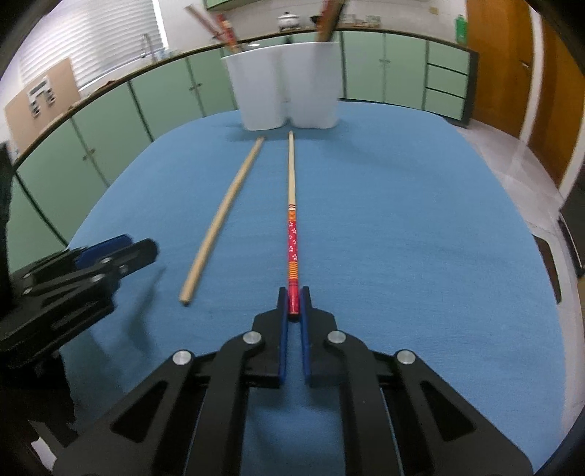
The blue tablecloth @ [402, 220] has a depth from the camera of 0.161 m.
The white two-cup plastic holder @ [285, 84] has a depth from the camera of 0.241 m.
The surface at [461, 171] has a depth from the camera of 0.195 m.
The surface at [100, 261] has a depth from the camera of 0.096 m.
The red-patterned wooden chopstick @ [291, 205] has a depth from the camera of 0.180 m.
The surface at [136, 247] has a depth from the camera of 0.130 m.
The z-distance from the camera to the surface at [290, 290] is 0.130 m.
